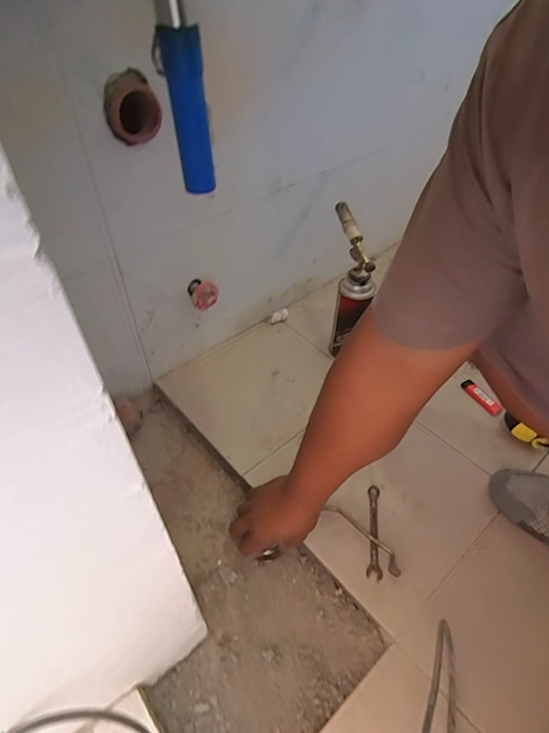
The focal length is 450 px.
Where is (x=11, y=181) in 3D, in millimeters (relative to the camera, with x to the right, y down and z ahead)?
(-83, -58, 142)

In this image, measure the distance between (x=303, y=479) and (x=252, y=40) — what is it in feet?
1.799

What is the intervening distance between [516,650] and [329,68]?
89.3 centimetres

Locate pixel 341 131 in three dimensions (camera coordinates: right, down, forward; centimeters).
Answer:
(12.5, -43.7, 83.4)

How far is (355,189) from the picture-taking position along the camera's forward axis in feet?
3.070

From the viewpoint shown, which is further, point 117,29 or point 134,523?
point 117,29

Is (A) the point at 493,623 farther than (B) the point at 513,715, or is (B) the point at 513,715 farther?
(A) the point at 493,623

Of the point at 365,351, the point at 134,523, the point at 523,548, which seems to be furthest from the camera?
the point at 523,548

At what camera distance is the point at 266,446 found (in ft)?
2.430

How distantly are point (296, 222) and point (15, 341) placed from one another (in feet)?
2.525

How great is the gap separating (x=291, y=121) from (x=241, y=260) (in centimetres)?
24.3

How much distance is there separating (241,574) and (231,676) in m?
0.119

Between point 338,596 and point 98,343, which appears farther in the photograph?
point 98,343

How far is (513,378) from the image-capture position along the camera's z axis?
0.501 m

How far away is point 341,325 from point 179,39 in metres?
0.543

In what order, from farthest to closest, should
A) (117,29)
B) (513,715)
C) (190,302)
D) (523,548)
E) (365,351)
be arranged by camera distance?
1. (190,302)
2. (523,548)
3. (513,715)
4. (117,29)
5. (365,351)

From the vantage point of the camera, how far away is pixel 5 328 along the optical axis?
6.81 inches

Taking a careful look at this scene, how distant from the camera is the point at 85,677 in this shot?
1.314 feet

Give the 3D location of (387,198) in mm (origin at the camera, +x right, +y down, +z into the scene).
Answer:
(253, -375, 1001)

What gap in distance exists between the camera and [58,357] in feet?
0.636

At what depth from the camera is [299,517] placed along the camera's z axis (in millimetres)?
536

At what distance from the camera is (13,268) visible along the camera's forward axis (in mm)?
157

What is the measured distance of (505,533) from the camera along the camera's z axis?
2.156 feet
